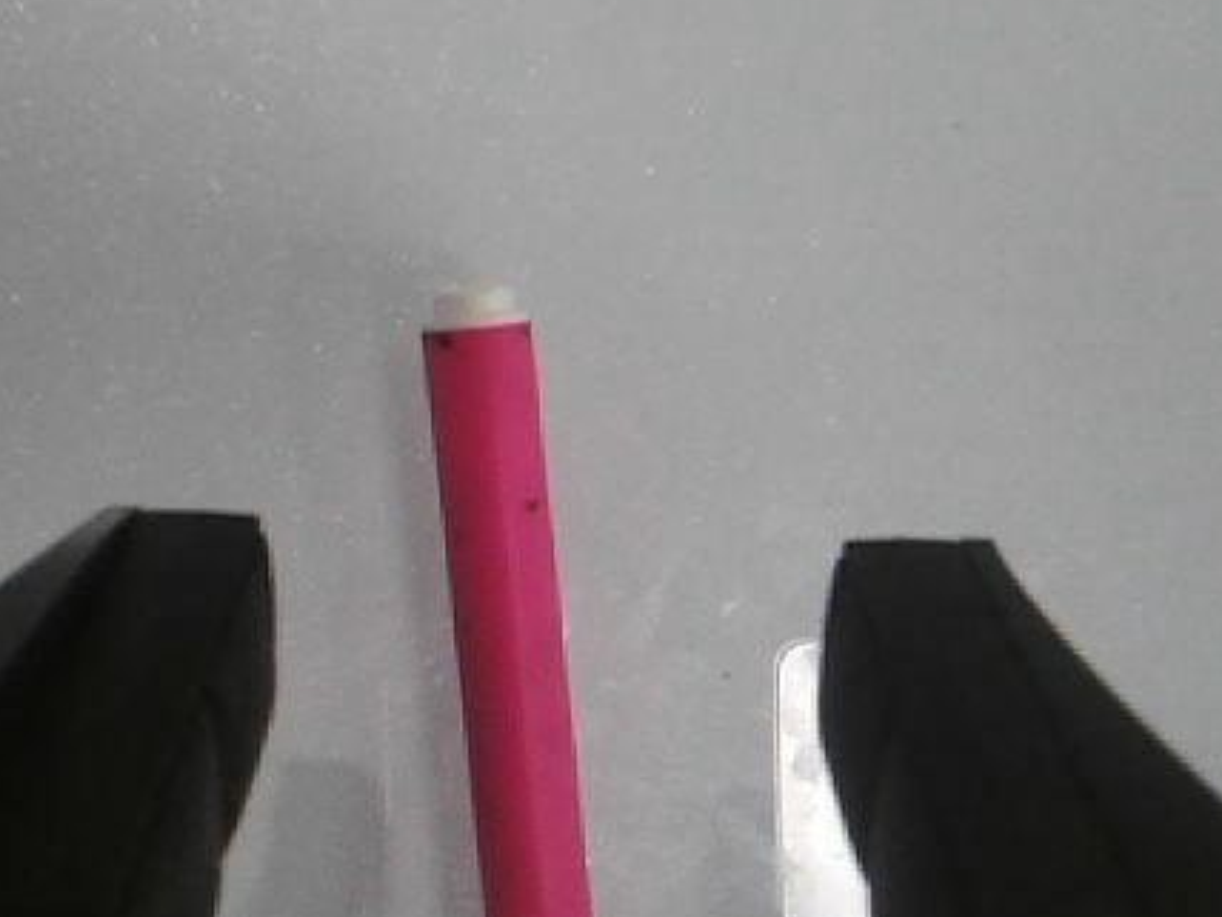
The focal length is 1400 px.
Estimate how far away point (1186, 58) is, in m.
0.23
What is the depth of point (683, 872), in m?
0.21
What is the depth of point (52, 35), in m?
0.20
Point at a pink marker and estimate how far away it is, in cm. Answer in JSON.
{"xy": [478, 338], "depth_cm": 19.8}
